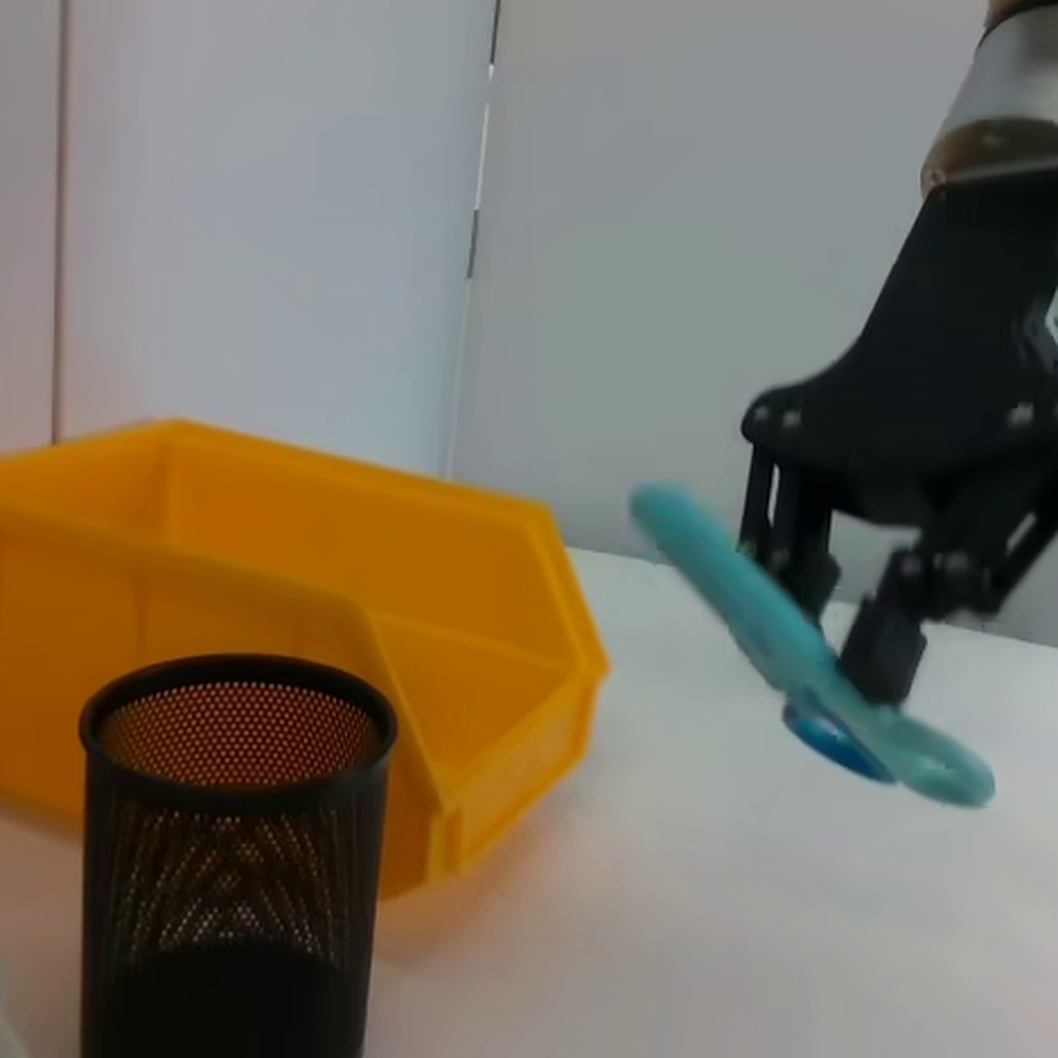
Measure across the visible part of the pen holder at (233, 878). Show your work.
True size ≈ 7.5 cm
Edge pixels: (84, 856), (380, 856)
Size in the image = 380 − 84 = 296 px
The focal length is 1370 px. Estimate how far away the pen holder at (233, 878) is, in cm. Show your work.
Distance = focal length × true size ÷ size in the image = 1370 × 7.5 ÷ 296 = 34.7 cm
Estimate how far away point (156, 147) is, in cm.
56.0
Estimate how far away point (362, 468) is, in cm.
55.7
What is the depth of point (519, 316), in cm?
89.7
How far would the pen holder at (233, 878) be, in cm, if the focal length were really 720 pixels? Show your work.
Distance = focal length × true size ÷ size in the image = 720 × 7.5 ÷ 296 = 18.2 cm
